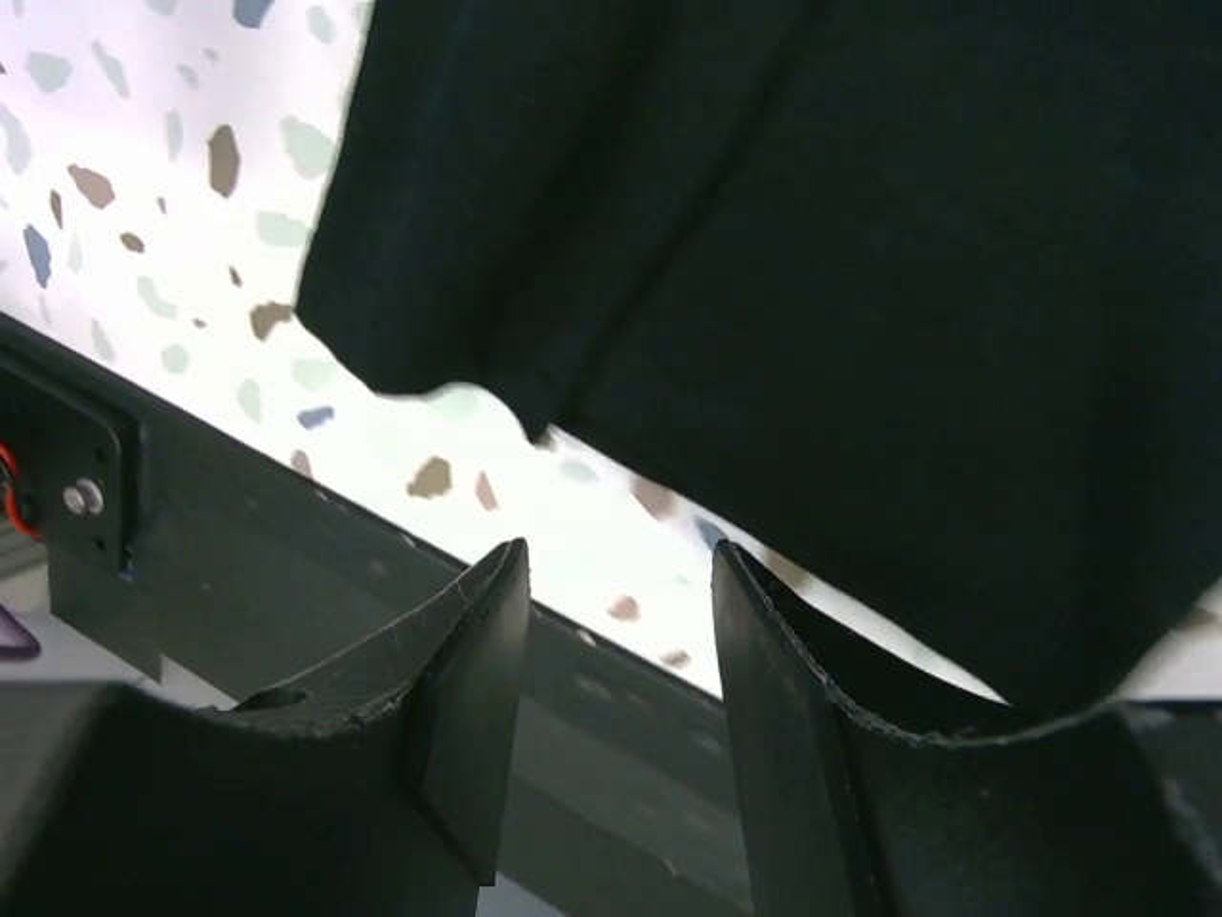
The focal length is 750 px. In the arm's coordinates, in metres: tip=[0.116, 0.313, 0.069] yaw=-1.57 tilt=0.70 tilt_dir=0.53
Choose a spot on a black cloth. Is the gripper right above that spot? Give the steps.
Black cloth: at (863, 272)
Where the gripper would land: (700, 488)
Offset right in the picture ≈ 0.037 m
Offset up in the picture ≈ 0.054 m
Picture right, in the arm's axes = (cos(yaw), sin(yaw)) = (cos(-1.57), sin(-1.57)) = (0.001, -1.000)
Picture up, in the arm's axes = (-sin(yaw), cos(yaw)) = (1.000, 0.001)
Move = offset right × picture right + offset up × picture up = 0.037 × (0.001, -1.000) + 0.054 × (1.000, 0.001) = (0.054, -0.037) m
Goal = tip + move = (0.116, 0.313) + (0.054, -0.037) = (0.170, 0.276) m
Distance to move = √(0.054² + (-0.037)²) = 0.065 m
Lined up (within 0.02 m)? 0.065 ≥ 0.02, so no
